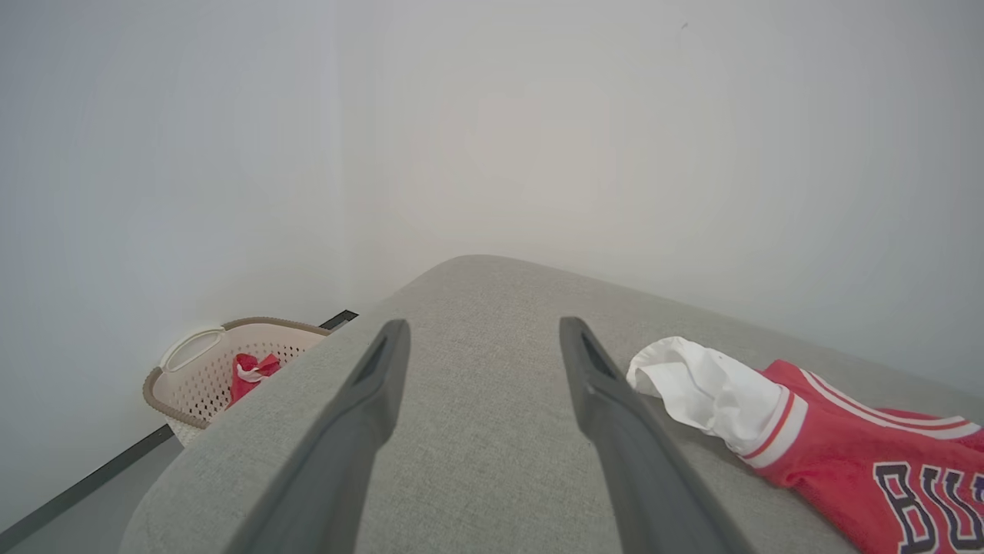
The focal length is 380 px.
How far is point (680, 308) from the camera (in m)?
0.435
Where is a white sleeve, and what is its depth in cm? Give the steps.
Location: (719, 397)
Opposite edges: (684, 423), (721, 353)
Apparent size = sqrt((721 - 684)^2 + (423 - 353)^2) = 79 px
Physical size: about 5.6 cm
Distance from the camera = focal length * physical size / apparent size = 380 * 5.6 / 79 = 26.9 cm
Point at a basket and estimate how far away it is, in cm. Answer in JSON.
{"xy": [186, 389], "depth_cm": 56.9}
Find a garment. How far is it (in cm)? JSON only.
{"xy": [882, 466], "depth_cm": 23.2}
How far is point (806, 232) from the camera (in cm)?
54.0
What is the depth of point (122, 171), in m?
0.451
